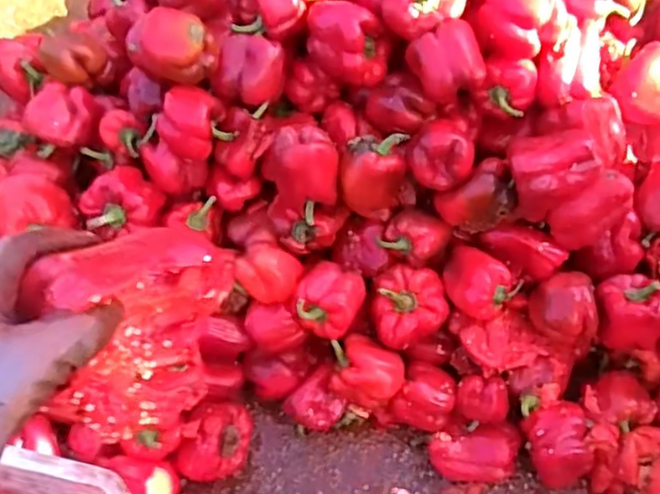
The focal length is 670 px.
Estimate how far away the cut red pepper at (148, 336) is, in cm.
40.4
